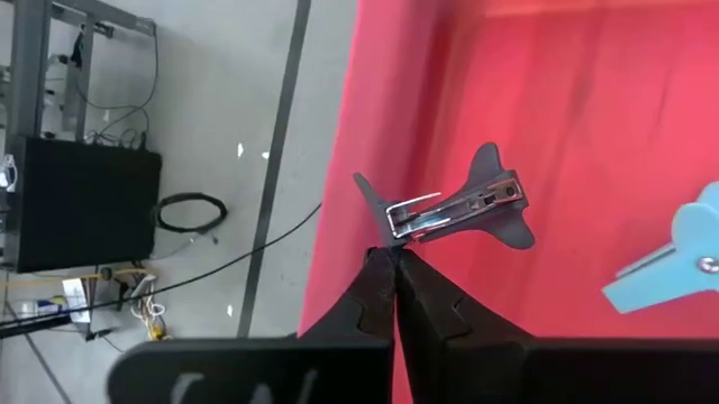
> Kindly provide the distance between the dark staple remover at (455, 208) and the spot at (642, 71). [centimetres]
Straight line: 9.2 cm.
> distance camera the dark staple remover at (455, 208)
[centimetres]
Looks like 11.7 cm.
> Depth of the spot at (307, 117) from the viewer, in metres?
It's roughly 1.411 m from the lens.
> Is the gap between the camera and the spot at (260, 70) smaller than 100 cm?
no
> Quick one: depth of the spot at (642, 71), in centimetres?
Close to 13.5 cm.
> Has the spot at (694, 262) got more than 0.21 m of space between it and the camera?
no
